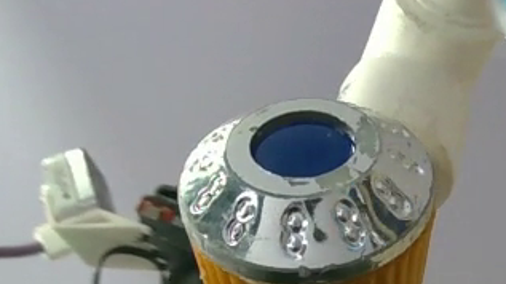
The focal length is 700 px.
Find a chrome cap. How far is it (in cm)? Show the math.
Location: (308, 176)
Edges: (179, 192), (431, 192)
Apparent size = 431 - 179 = 252 px
True size ≈ 3.5 cm
Distance from the camera = focal length × true size / apparent size = 700 × 3.5 / 252 = 9.7 cm
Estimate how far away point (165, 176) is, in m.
0.713
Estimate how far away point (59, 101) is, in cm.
72.0
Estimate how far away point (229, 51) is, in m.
0.755
